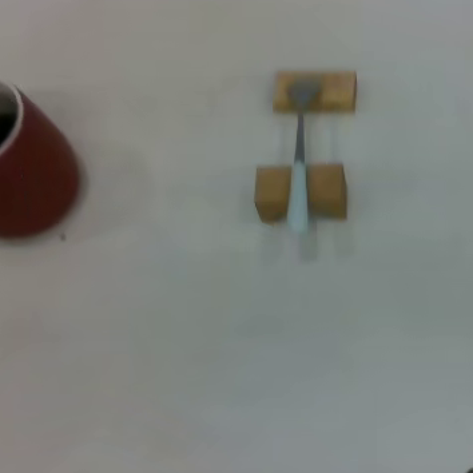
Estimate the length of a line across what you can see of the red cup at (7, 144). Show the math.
Actual size ≈ 10.1 cm
Edges: (7, 83), (7, 237)
Size in pixels = 237 − 83 = 154 px
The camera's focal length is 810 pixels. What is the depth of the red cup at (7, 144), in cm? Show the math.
Distance = focal length × actual size ÷ size in pixels = 810 × 10.1 ÷ 154 = 53.1 cm
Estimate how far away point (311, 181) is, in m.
0.539
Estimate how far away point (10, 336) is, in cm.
53.6
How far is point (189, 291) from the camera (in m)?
0.542
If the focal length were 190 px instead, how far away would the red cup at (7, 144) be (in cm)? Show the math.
Distance = focal length × actual size ÷ size in pixels = 190 × 10.1 ÷ 154 = 12.5 cm
